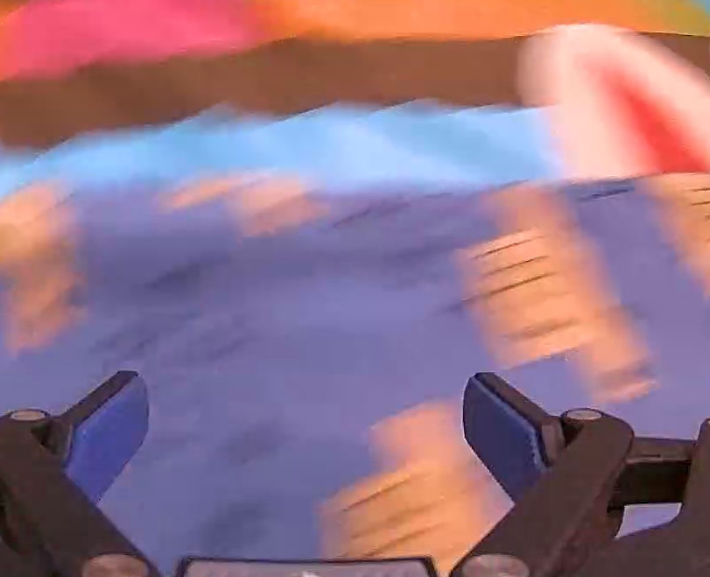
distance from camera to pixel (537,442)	109mm.
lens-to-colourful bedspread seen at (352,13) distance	356mm.
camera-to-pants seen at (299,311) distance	229mm.
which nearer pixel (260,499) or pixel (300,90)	Pixel (260,499).
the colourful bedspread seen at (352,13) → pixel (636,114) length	172mm.
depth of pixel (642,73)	339mm.
